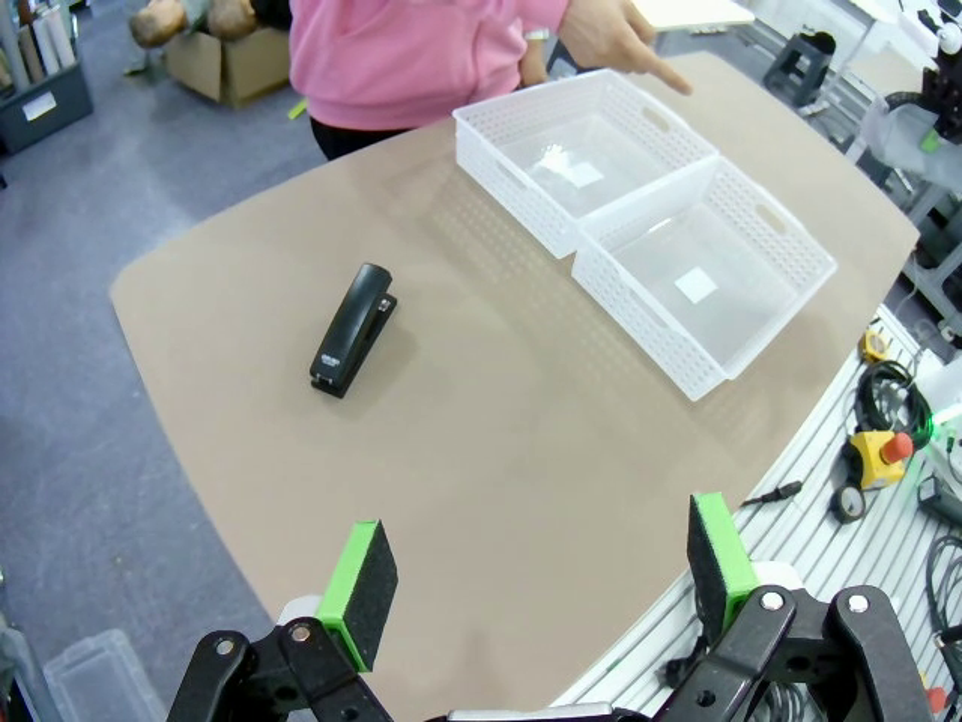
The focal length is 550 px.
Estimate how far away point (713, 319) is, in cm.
58.9
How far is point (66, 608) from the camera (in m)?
1.025
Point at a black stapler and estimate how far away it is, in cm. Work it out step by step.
Location: (366, 309)
Edge pixels: (324, 392), (385, 269)
Size in pixels = √((385 − 324)² + (392 − 269)²) = 137 px
Physical size ≈ 12.2 cm
Distance = focal length × physical size / size in pixels = 550 × 12.2 / 137 = 49.0 cm
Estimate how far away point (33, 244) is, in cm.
155.8
